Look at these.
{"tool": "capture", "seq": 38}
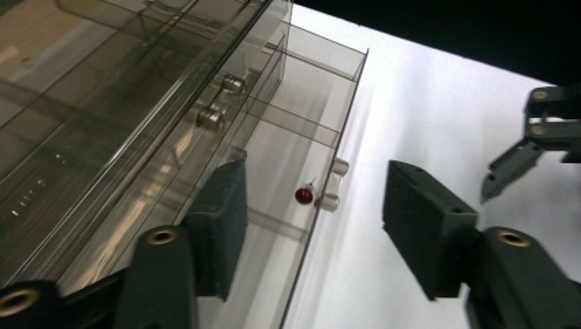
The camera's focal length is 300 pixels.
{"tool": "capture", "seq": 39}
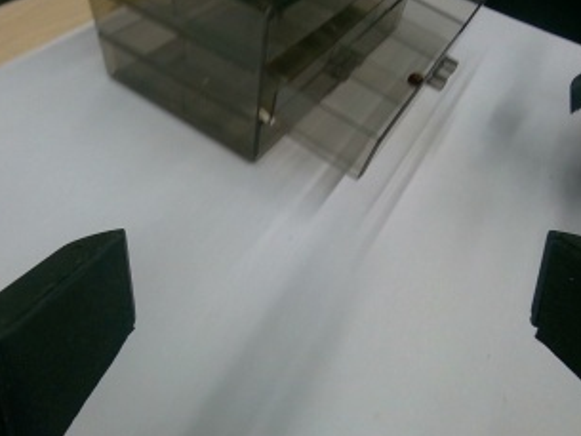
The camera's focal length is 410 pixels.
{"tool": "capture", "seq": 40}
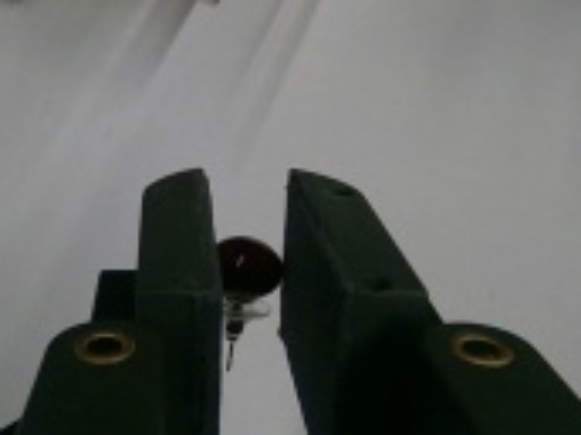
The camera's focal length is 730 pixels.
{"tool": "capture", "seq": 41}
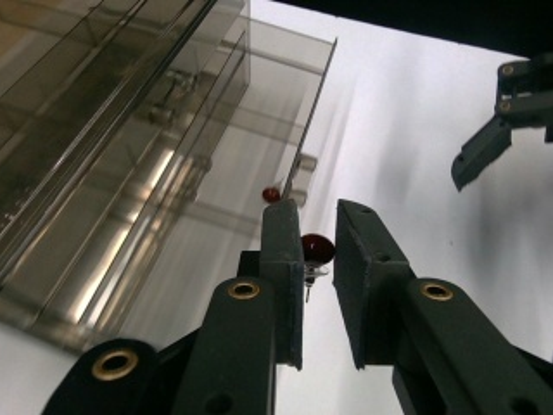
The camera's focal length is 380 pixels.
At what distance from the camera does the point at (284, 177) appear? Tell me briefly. The point at (284, 177) is at a depth of 10.7 in.
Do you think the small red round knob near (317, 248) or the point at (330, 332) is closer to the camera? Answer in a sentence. From the camera's viewpoint, the closer of the small red round knob near (317, 248) and the point at (330, 332) is the small red round knob near (317, 248).
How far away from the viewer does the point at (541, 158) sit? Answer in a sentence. The distance from the camera to the point at (541, 158) comes out to 11.6 in.
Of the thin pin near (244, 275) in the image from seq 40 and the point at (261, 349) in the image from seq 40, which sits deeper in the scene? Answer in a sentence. Depth comparison of the thin pin near (244, 275) in the image from seq 40 and the point at (261, 349) in the image from seq 40: the farther is the point at (261, 349) in the image from seq 40.
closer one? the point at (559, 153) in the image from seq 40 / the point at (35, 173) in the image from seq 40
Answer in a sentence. Looking at the point at (559, 153) in the image from seq 40 and the point at (35, 173) in the image from seq 40, what sits nearer the lens is the point at (35, 173) in the image from seq 40.
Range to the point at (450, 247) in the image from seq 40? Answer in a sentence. The depth at the point at (450, 247) in the image from seq 40 is 9.3 in.
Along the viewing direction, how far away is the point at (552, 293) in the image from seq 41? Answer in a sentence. The image puts the point at (552, 293) in the image from seq 41 at a depth of 9.3 in.
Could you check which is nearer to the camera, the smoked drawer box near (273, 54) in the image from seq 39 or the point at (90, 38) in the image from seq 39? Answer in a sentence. Comparing the smoked drawer box near (273, 54) in the image from seq 39 with the point at (90, 38) in the image from seq 39, the nearer to the camera is the smoked drawer box near (273, 54) in the image from seq 39.
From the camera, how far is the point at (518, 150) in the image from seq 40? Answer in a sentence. The distance between the lens and the point at (518, 150) in the image from seq 40 is 10.1 in.
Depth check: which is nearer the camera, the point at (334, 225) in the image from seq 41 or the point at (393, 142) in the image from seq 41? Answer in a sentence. Between the point at (334, 225) in the image from seq 41 and the point at (393, 142) in the image from seq 41, the one that comes first in depth is the point at (334, 225) in the image from seq 41.
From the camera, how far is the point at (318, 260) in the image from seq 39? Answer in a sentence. In camera coordinates, the point at (318, 260) in the image from seq 39 has a depth of 9.6 in.
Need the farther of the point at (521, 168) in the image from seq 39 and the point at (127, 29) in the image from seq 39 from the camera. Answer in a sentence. When the point at (521, 168) in the image from seq 39 and the point at (127, 29) in the image from seq 39 are compared by camera distance, the farther is the point at (521, 168) in the image from seq 39.
